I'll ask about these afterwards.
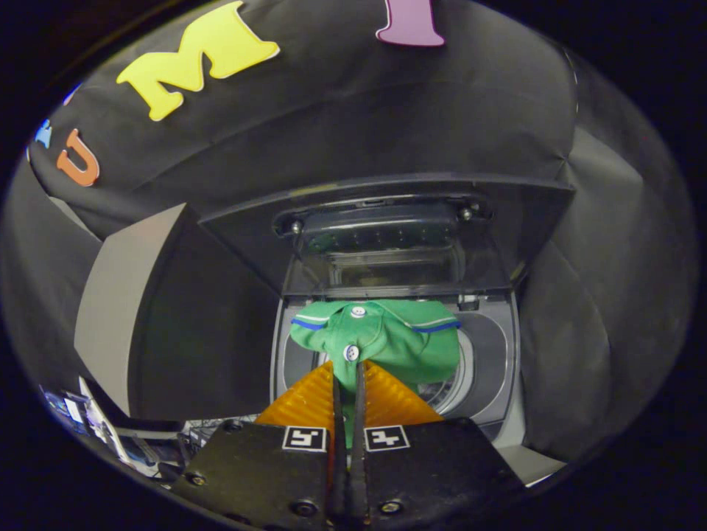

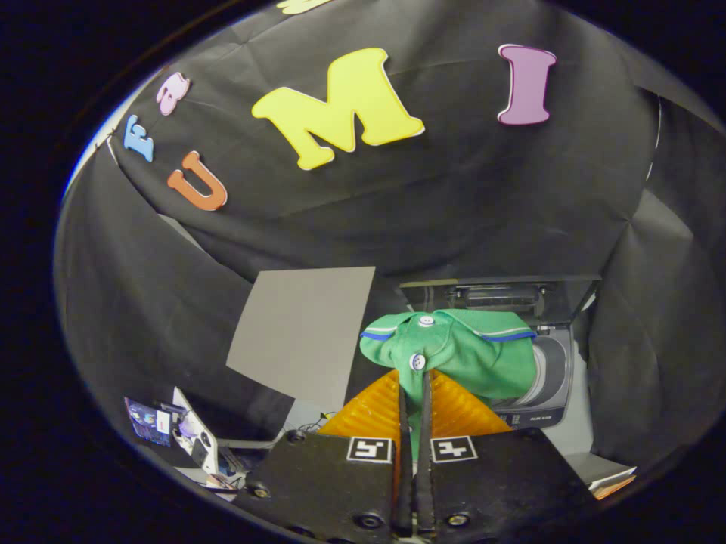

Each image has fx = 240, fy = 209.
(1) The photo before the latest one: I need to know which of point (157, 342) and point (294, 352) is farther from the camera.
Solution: point (294, 352)
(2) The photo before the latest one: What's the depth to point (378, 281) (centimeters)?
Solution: about 29.8cm
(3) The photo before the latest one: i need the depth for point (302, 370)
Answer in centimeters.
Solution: about 34.0cm
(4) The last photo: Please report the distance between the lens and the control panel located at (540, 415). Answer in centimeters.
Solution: about 32.9cm
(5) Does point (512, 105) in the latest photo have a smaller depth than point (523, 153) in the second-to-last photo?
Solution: yes
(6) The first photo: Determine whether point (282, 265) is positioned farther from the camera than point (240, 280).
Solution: no
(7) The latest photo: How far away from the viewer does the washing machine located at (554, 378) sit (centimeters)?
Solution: about 35.9cm
